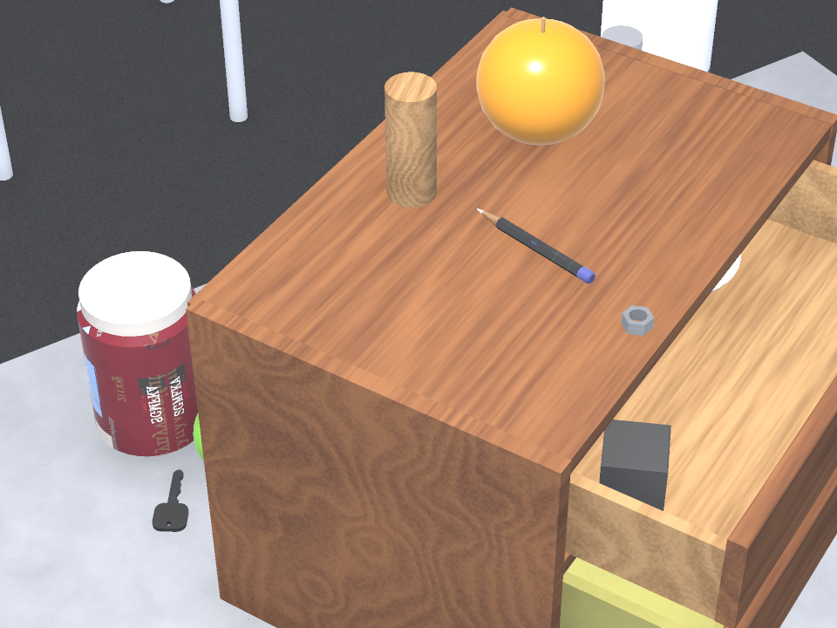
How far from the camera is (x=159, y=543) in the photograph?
130.7 cm

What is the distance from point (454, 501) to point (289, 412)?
0.114 meters

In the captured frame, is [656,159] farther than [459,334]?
Yes

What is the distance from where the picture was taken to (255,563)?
3.993 ft

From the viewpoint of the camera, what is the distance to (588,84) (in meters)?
1.170

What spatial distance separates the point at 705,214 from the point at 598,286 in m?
0.099

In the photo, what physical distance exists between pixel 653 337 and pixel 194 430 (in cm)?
40.0

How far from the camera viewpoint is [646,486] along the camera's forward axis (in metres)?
1.064

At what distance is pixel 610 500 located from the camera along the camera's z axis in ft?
3.330

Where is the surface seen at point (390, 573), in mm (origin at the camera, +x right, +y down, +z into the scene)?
(-17, 159, 1138)

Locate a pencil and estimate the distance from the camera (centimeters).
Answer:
[540,248], 112.4 centimeters

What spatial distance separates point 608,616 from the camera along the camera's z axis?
107.7 cm

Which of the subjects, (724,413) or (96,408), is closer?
(724,413)

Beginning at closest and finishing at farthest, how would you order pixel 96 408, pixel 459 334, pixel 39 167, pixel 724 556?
pixel 724 556 < pixel 459 334 < pixel 96 408 < pixel 39 167

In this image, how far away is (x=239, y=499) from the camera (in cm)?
118.3

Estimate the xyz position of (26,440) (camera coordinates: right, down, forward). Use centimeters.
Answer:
(-29.1, 9.4, 138.3)

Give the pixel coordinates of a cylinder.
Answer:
[411, 139]

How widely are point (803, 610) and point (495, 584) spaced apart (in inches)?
11.04

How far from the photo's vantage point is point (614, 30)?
4.501 ft
